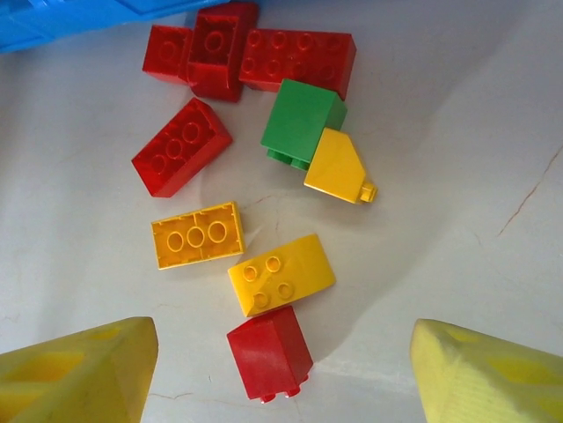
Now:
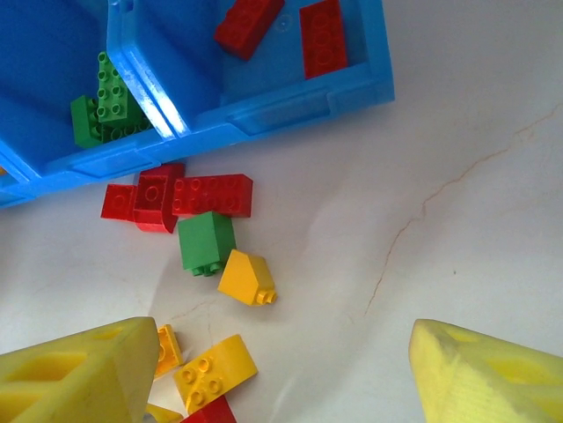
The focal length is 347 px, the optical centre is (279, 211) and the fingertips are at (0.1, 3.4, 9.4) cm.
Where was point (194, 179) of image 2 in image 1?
[278, 32]
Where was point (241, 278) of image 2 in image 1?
[338, 166]
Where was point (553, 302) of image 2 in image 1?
out of view
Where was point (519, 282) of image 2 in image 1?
out of view
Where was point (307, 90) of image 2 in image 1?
out of view
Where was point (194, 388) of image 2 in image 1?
[258, 288]
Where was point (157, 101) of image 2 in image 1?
out of view
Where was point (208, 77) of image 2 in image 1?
out of view
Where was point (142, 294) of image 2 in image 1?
[193, 178]
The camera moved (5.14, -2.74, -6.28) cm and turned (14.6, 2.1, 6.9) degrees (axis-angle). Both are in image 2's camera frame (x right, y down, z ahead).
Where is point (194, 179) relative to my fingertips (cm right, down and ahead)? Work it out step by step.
Match in image 1: (278, 32)
Lens distortion: small
Without the rotation = (278, 32) rotated by (-14.6, -2.1, -6.9) degrees = (251, 134)
Disparity in x = 251 − 194 = 57 px
Pixels from centre = 251 − 279 = -28 px
Depth = (focal length × move right − pixels from centre × move ahead) / disparity = (347 × 5.14 − (-28) × (-6.28)) / 57 = (1783.58 − 175.84) / 57 = 1607.74 / 57 = 28.2 cm
Right of the camera = (x − centre x) × depth / focal length = (194 − 279) × 28.2 / 347 = -6.9 cm
Down from the camera = (y − centre y) × depth / focal length = (179 − 211) × 28.2 / 347 = -2.6 cm
From the fingertips = (right, down, depth) − fingertips = (-6.9, -2.6, 28.2) − (0.1, 3.4, 9.4) = (-7.0, -6.0, 18.8) cm
Between the fingers? no
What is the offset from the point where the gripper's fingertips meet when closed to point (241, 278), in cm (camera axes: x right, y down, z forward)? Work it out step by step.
Match in image 1: (338, 166)
Lens distortion: small
Without the rotation = (338, 166) rotated by (-14.6, -2.1, -6.9) degrees = (324, 249)
Disparity in x = 324 − 241 = 83 px
Pixels from centre = 324 − 279 = 45 px
Depth = (focal length × move right − pixels from centre × move ahead) / disparity = (347 × 5.14 − 45 × (-6.28)) / 83 = (1783.58 − (-282.6)) / 83 = 2066.18 / 83 = 24.9 cm
Right of the camera = (x − centre x) × depth / focal length = (241 − 279) × 24.9 / 347 = -2.7 cm
Down from the camera = (y − centre y) × depth / focal length = (278 − 211) × 24.9 / 347 = 4.8 cm
From the fingertips = (right, down, depth) − fingertips = (-2.7, 4.8, 24.9) − (0.1, 3.4, 9.4) = (-2.8, 1.4, 15.5) cm
Between the fingers? no
